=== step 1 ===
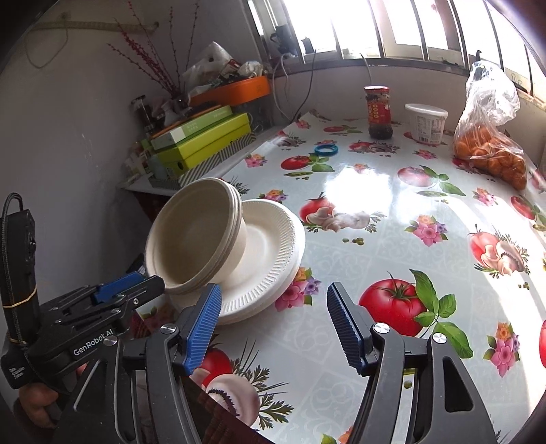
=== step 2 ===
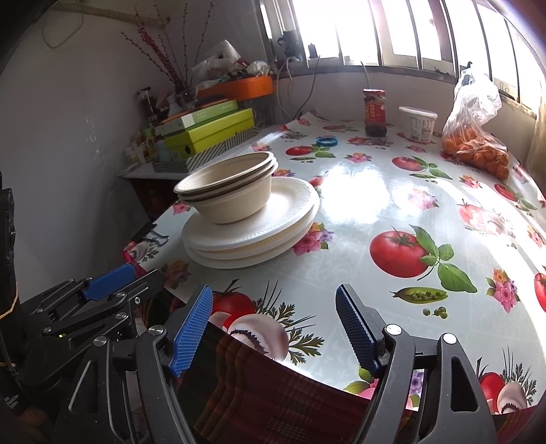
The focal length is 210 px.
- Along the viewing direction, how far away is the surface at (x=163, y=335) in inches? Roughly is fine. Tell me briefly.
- It's roughly 3 in from the lens.
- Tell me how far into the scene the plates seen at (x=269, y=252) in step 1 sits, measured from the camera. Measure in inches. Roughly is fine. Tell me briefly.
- The plates seen at (x=269, y=252) in step 1 sits about 9 in away.
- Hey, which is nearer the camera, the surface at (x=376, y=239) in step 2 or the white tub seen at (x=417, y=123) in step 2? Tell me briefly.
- Pretty sure it's the surface at (x=376, y=239) in step 2.
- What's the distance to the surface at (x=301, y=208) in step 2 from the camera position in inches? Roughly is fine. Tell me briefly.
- About 9 in from the camera.
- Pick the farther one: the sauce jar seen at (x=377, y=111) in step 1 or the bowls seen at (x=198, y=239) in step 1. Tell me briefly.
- The sauce jar sits farther back.
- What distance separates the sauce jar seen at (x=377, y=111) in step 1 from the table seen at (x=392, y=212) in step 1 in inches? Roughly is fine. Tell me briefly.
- roughly 12 in
